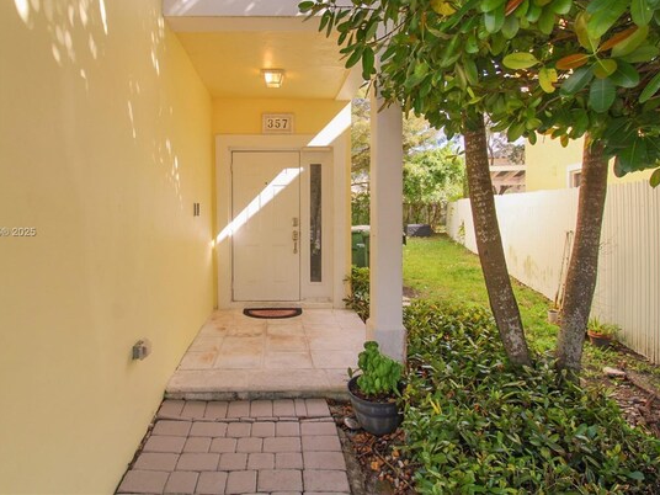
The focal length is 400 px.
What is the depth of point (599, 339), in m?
4.027
